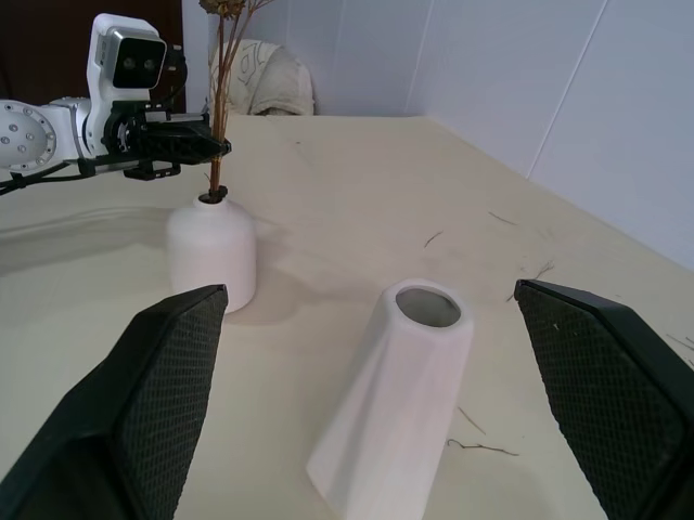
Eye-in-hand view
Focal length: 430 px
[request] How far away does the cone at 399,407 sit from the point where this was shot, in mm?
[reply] 221
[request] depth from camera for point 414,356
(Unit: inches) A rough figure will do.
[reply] 8
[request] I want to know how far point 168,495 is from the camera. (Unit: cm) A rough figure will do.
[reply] 7
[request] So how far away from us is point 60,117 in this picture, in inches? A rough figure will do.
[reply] 13
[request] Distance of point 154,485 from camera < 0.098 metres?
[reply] Yes.
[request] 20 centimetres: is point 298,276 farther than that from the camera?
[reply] Yes.
